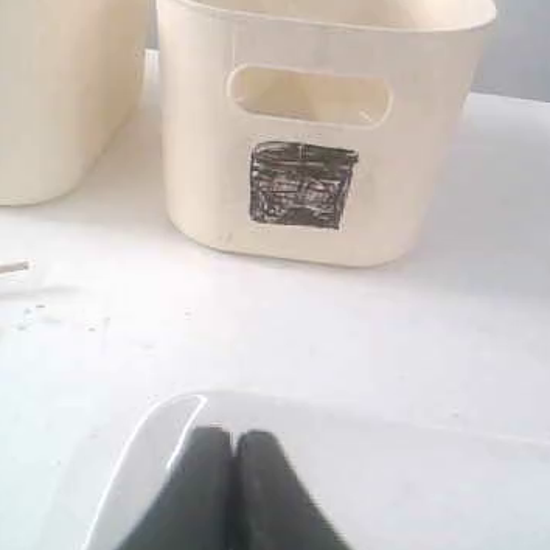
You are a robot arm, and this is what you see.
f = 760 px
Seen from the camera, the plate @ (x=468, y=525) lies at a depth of 316 mm.
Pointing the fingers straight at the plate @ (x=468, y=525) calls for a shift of 99 mm right and 136 mm down.
